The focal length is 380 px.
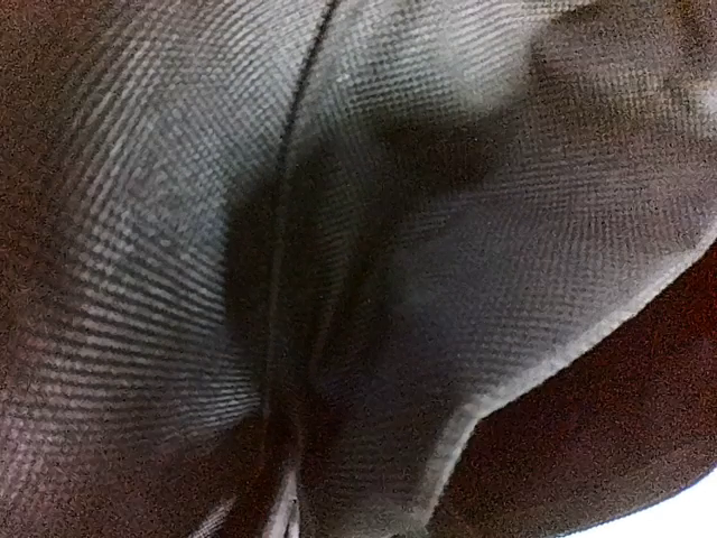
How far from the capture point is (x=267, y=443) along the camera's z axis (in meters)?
0.081

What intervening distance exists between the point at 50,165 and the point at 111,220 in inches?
0.49

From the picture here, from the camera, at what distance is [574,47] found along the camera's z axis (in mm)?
80

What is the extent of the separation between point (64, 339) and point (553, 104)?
0.377 ft

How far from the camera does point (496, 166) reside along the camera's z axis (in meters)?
0.090

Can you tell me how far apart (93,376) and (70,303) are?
1.2 cm

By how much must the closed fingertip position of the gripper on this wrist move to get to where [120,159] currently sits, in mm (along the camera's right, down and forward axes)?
(-33, -66, -48)

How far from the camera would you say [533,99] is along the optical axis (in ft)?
0.285

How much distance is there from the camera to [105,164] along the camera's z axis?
0.145ft

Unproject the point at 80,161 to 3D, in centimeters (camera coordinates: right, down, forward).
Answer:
(-3.5, -1.3, 4.0)

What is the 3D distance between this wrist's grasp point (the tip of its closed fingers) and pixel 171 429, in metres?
0.052

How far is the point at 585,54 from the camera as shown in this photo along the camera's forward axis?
7.9 cm

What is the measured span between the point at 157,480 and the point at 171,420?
0.011 m

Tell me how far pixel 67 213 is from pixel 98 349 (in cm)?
2.0

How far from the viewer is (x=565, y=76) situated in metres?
0.083

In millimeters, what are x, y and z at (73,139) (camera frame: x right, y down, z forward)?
(-36, -16, 39)

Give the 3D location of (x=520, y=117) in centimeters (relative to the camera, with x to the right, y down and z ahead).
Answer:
(4.5, -3.8, 8.8)

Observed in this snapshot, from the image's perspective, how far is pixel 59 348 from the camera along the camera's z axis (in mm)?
40

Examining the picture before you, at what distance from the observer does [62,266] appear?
0.041m
